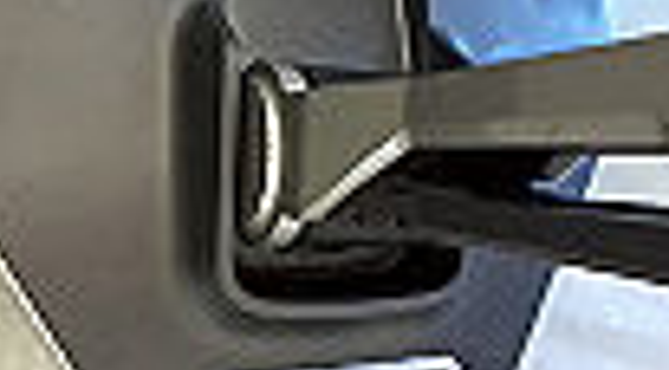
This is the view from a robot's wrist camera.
pixel (211,353) depth from viewpoint (cm)	40.1
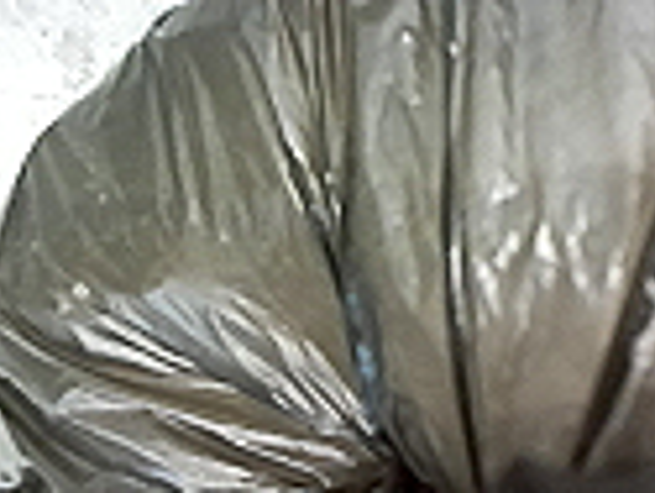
pixel (107,369) depth from viewpoint (cm)	14.9
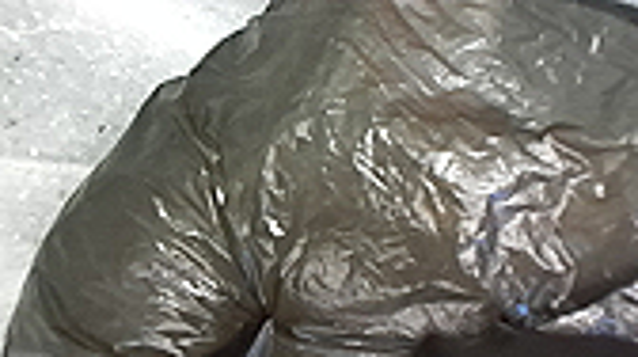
pixel (605,313) depth from viewpoint (cm)	12.2
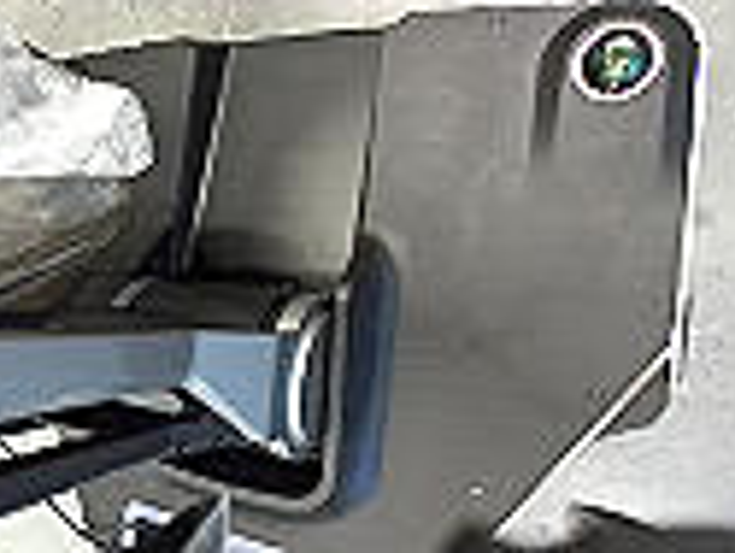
pixel (561,214) depth from viewpoint (cm)	39.2
